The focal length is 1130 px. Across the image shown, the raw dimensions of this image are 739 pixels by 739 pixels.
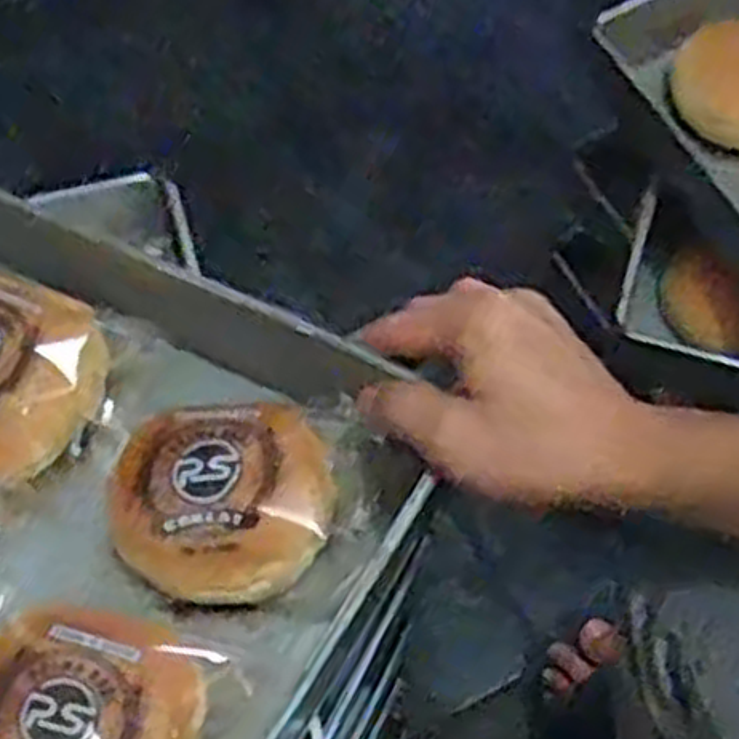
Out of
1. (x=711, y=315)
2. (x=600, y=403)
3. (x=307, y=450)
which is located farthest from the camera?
(x=711, y=315)

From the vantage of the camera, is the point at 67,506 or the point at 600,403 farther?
the point at 67,506

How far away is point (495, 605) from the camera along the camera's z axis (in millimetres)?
966

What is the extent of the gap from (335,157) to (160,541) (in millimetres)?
1089

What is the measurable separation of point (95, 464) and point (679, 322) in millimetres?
484

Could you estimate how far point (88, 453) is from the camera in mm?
521

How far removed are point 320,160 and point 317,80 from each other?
0.110m

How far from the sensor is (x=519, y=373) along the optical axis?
1.438 feet

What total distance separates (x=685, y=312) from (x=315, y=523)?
45.9 cm

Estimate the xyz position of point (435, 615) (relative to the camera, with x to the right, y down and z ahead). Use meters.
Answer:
(0.057, 0.212, 0.963)

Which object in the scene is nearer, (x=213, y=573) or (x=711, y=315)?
(x=213, y=573)

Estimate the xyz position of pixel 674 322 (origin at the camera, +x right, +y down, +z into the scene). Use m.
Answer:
(0.224, -0.033, 0.844)

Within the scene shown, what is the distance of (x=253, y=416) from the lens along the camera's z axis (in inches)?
19.45

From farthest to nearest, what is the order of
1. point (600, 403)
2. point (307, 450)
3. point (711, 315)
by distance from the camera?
point (711, 315)
point (307, 450)
point (600, 403)

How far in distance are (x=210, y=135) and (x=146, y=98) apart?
9.3 centimetres

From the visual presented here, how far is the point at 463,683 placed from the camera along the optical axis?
0.946 meters

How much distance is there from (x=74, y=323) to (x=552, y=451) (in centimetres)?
23.8

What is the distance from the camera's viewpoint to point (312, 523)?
1.538 ft

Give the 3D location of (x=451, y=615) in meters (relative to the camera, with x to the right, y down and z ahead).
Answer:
(0.071, 0.212, 0.964)

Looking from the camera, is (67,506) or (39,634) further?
(67,506)

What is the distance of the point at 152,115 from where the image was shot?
152.6 cm

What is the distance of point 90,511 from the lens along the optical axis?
0.511 metres

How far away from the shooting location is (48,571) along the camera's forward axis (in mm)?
493
